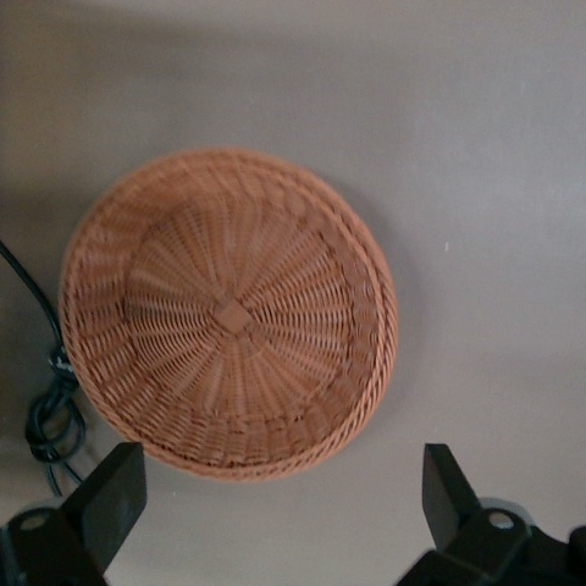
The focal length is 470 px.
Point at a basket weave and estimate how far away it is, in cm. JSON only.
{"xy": [228, 299], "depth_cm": 43.6}
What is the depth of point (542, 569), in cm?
9.7
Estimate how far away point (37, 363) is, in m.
0.484
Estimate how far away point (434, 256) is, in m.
0.424
